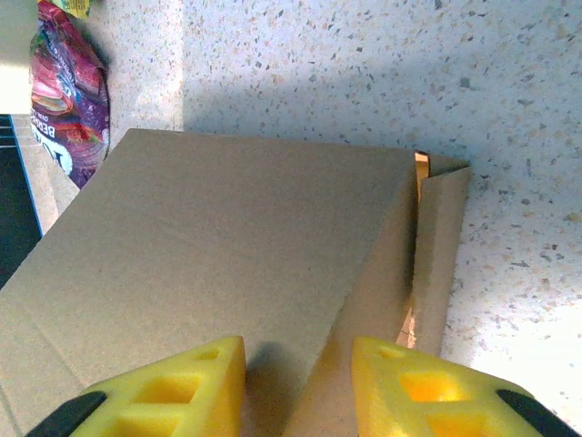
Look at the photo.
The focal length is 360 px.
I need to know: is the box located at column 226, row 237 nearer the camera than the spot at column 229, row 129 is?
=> yes
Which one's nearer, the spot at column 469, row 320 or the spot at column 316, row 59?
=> the spot at column 469, row 320
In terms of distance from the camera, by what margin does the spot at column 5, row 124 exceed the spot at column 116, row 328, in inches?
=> 20.8 in
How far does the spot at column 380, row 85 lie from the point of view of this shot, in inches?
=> 5.9 in
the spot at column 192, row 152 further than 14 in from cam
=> no
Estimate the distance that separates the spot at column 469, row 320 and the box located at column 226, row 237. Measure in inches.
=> 4.0 in
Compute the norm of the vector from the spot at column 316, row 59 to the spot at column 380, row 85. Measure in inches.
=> 1.5 in
